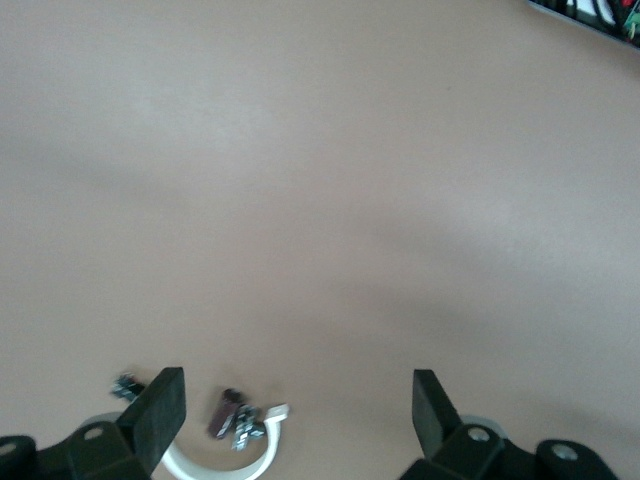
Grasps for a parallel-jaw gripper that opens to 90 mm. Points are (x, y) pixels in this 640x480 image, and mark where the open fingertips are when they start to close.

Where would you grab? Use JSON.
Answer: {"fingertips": [[111, 374], [140, 396]]}

